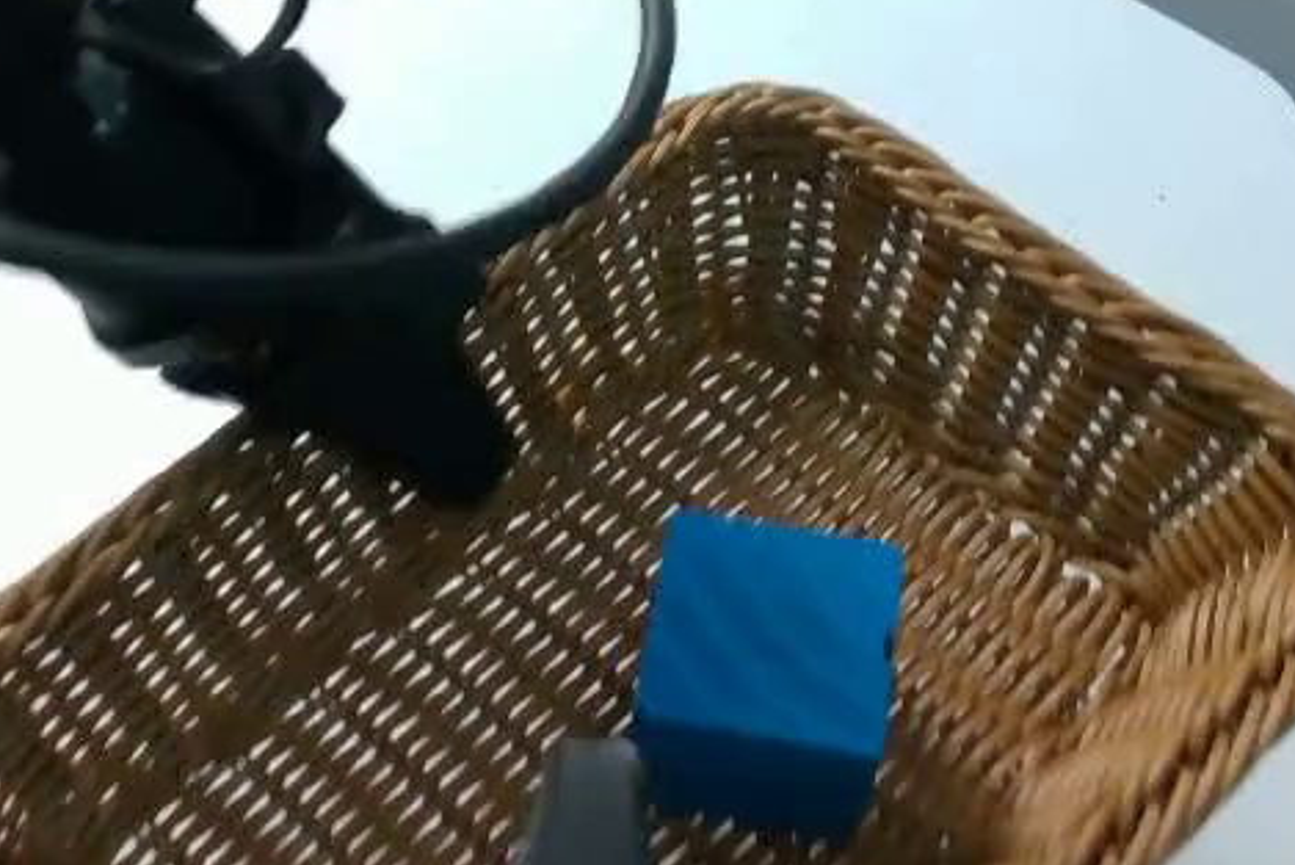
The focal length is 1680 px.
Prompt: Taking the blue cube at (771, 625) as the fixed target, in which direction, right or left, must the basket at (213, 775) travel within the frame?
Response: right

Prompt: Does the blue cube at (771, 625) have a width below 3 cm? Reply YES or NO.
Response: NO

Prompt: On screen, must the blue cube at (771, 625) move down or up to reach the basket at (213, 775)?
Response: down

